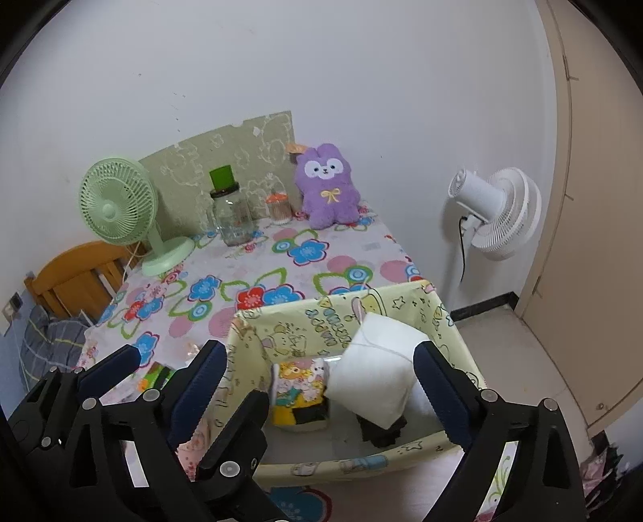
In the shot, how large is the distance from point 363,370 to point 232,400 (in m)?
0.111

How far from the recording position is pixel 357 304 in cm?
23.3

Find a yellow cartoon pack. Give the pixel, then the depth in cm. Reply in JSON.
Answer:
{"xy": [302, 394], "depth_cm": 22.3}

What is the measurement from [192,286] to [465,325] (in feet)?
3.998

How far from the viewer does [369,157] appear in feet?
2.040

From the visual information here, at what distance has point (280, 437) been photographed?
0.686 feet

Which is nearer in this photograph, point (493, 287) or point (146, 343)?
point (146, 343)

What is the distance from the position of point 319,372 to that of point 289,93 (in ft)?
2.027

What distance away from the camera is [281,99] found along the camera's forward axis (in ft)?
1.654

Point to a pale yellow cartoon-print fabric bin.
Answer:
(462, 337)

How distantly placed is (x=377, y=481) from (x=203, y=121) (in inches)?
30.24

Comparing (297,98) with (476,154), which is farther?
(476,154)

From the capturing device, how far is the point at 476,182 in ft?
1.701

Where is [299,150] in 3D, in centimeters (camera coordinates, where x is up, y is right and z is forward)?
(31.7, -5.2, 57.1)

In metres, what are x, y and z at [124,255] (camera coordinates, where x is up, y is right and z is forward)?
(0.065, -0.645, 0.633)

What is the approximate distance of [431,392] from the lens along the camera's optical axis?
0.285ft

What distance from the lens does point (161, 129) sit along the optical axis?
0.485m

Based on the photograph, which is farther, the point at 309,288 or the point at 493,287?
the point at 493,287

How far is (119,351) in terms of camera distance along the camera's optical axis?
11.5cm
